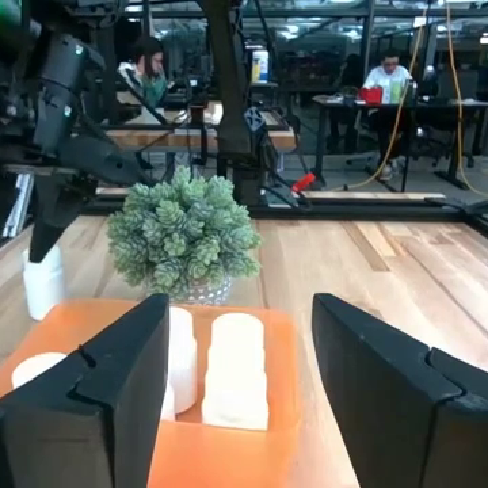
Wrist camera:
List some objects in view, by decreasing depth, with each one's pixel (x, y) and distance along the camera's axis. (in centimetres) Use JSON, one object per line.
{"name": "red box", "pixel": [373, 95], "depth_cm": 340.6}
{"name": "office desk", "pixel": [180, 140], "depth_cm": 173.1}
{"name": "white bottle", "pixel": [45, 285], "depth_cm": 43.8}
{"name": "green potted plant", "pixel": [185, 237], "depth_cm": 39.3}
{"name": "white bottle", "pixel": [236, 388], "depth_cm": 24.2}

